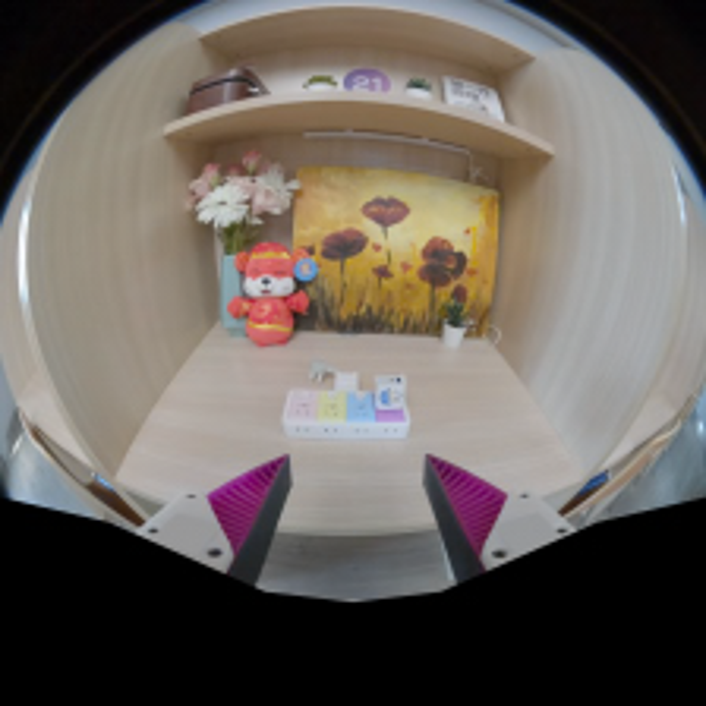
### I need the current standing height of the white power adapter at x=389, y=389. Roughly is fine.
It stands 0.09 m high.

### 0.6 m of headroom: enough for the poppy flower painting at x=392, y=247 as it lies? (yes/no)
Yes.

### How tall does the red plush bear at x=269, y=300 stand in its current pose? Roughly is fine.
I'd say 0.21 m.

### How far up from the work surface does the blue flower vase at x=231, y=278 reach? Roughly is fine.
It stands 0.19 m high.

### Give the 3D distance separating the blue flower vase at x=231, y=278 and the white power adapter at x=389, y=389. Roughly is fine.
About 0.43 m, straight-line.

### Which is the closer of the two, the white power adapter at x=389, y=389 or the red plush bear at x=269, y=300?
The closer one is the white power adapter.

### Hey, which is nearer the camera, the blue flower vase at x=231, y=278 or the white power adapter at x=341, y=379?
Should be the white power adapter.

